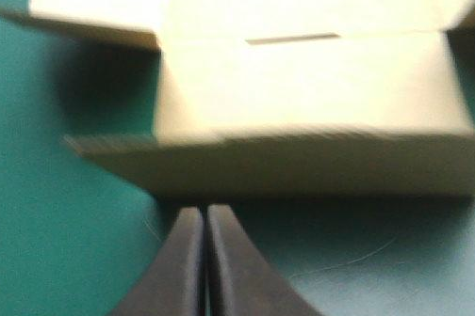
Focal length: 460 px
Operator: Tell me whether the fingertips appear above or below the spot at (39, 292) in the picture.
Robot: Above
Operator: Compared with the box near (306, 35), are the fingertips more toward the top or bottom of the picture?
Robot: Bottom
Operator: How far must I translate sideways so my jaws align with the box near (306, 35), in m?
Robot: 0.07m right
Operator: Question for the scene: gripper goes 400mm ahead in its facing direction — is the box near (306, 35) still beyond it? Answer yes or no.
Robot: No
